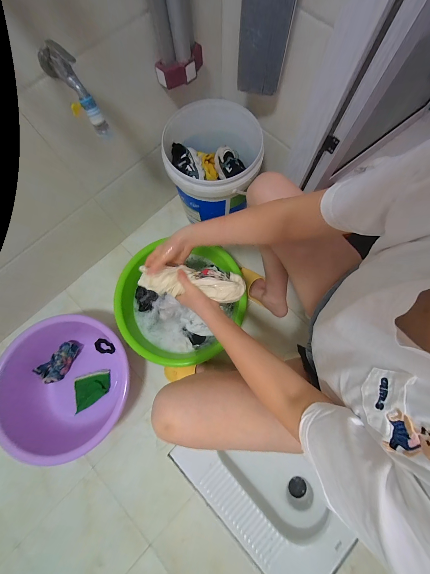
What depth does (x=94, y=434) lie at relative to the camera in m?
0.701

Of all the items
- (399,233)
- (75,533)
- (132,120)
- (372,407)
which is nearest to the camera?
(372,407)

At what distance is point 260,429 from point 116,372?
637 millimetres

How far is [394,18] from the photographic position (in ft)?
1.527

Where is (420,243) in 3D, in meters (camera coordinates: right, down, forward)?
(0.196, -0.042, 0.212)

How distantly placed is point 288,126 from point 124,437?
119.2cm

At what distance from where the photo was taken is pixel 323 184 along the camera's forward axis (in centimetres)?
95.8

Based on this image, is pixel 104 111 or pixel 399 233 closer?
pixel 399 233

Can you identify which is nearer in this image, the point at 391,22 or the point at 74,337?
the point at 391,22

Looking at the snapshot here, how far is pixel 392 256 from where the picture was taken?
0.242 m

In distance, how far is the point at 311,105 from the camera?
2.159 feet

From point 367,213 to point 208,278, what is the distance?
1.014ft

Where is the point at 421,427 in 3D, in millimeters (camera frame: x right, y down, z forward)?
(151, 103, 163)

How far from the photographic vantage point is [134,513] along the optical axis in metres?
0.710

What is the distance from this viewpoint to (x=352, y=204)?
283 millimetres

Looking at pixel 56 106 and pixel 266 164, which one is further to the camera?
pixel 266 164

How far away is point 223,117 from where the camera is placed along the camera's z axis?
684mm

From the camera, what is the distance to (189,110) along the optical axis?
682mm

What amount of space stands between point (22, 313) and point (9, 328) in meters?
0.080

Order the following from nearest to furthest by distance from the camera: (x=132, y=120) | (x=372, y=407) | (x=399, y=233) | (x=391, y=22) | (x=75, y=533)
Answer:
(x=372, y=407) → (x=399, y=233) → (x=391, y=22) → (x=132, y=120) → (x=75, y=533)

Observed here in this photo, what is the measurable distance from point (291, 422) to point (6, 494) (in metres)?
1.053

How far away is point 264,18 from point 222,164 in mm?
323

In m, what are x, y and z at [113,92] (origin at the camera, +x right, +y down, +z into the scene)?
(-0.251, -0.478, 0.548)
